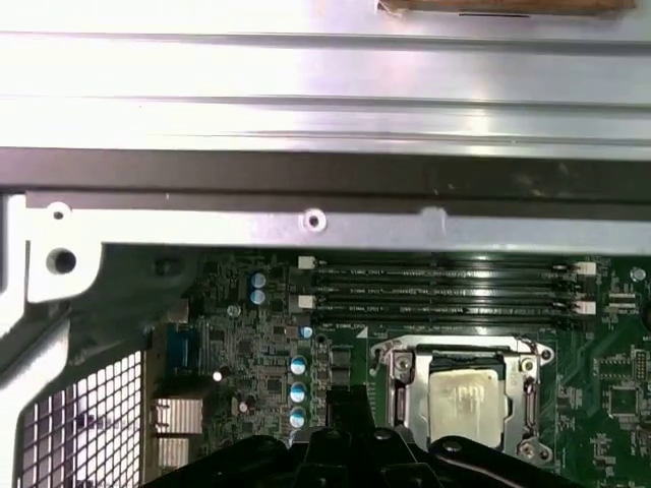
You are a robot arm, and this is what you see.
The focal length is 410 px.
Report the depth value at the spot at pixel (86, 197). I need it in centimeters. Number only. 7.9
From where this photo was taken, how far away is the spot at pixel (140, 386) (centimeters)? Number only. 18.8
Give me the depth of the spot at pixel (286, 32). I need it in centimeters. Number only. 25.1
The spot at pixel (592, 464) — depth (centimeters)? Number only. 22.4
